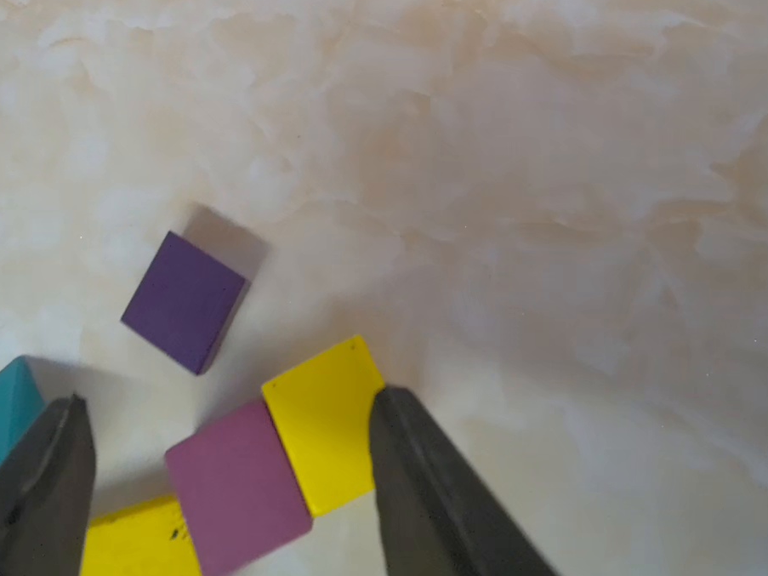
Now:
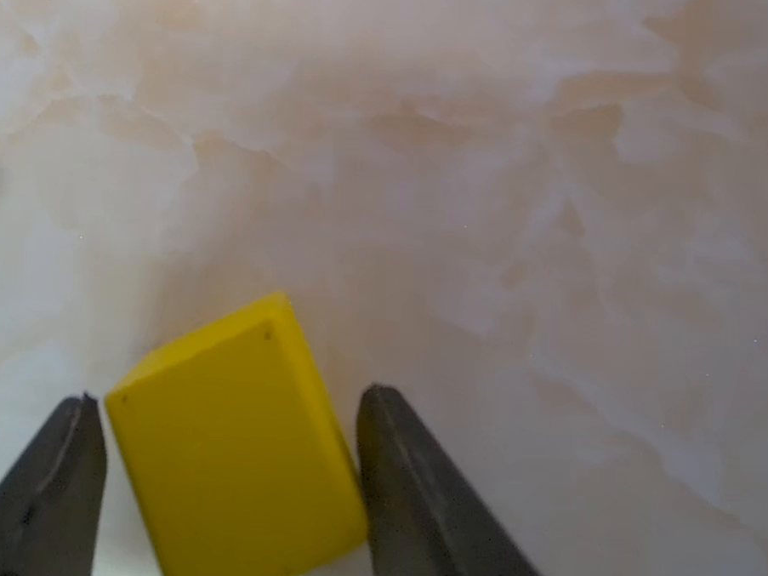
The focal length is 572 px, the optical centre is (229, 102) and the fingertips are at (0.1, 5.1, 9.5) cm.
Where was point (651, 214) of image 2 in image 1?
[726, 298]
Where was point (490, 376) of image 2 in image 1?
[618, 402]
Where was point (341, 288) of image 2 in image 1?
[509, 336]
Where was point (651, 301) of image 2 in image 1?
[730, 357]
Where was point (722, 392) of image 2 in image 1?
out of view
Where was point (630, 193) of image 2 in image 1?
[710, 282]
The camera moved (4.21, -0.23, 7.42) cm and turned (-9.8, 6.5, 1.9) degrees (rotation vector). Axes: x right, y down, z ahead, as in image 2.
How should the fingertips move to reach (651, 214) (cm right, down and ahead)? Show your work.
Same point in image 1: (726, 298)
Lens distortion: small, but non-square pixels can throw off triangulation
Depth: about 11.0 cm
Right of the camera: about 8.1 cm
Down from the camera: about 2.0 cm
Offset = (right, down, depth) - fingertips = (8.1, 2.0, 11.0) - (0.1, 5.1, 9.5) = (8.0, -3.1, 1.5) cm
Between the fingers? no
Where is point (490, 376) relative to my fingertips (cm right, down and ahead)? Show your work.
Same point in image 1: (618, 402)
Lens distortion: small, but non-square pixels can throw off triangulation
Depth: about 10.8 cm
Right of the camera: about 4.9 cm
Down from the camera: about 4.8 cm
Offset = (right, down, depth) - fingertips = (4.9, 4.8, 10.8) - (0.1, 5.1, 9.5) = (4.8, -0.3, 1.3) cm
Between the fingers? maybe
